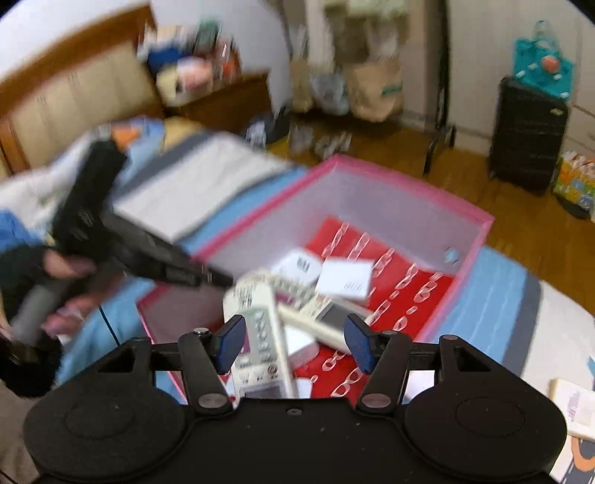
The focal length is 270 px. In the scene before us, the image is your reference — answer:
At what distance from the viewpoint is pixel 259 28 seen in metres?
1.15

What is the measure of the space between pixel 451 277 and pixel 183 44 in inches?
48.25

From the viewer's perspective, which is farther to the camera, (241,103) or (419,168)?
(419,168)

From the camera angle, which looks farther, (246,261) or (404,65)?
(404,65)

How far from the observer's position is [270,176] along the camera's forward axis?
539mm

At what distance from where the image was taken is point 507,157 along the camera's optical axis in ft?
3.16

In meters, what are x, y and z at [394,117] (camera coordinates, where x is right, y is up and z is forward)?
(0.628, 0.880, 1.456)

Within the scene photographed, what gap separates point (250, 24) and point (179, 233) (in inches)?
55.28

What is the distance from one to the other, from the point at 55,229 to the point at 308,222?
0.959 ft

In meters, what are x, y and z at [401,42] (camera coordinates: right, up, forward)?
(0.602, 1.207, 1.085)

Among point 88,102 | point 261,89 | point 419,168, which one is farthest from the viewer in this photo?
point 419,168

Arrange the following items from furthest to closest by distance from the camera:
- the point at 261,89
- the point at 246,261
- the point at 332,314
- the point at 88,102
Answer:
the point at 261,89, the point at 88,102, the point at 246,261, the point at 332,314

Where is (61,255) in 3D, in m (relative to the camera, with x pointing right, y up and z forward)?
(-0.160, 0.003, 0.142)

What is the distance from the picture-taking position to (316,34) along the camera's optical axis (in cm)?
88.8

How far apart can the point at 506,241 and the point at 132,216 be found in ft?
4.08

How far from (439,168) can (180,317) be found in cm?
136.2

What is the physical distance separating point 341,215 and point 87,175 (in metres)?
0.32

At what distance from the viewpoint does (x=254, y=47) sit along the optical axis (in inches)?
47.46

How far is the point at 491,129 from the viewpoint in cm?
106.5

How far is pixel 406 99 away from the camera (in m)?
1.34

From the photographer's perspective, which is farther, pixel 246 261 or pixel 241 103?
pixel 241 103

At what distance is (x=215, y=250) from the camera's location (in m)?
0.28

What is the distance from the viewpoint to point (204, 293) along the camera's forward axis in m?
0.29
